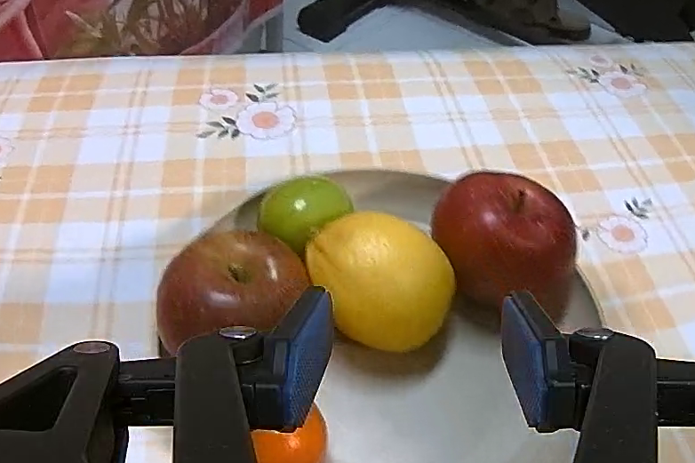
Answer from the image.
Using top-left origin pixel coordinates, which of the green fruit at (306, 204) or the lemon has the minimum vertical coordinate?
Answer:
the green fruit
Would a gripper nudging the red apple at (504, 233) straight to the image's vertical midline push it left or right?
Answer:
left
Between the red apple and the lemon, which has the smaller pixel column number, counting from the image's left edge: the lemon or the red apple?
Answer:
the lemon
